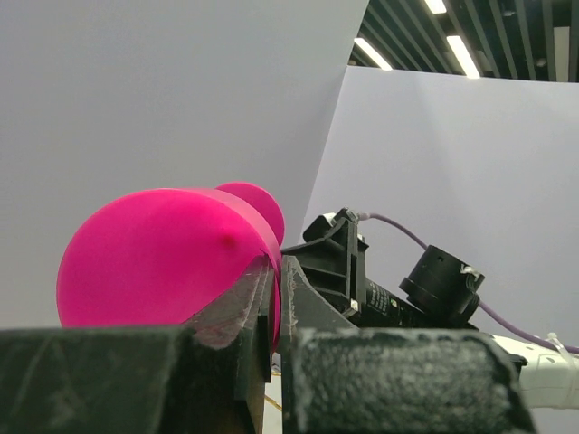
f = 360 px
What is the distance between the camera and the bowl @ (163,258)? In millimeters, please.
The depth is 137mm.
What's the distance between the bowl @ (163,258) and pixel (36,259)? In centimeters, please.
That's roughly 59.3cm.
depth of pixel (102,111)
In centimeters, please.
59.4cm from the camera.
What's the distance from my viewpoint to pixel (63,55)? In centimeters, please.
Maybe 52.9cm.
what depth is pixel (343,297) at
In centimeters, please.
Its depth is about 25.3cm.
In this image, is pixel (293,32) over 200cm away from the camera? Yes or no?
no
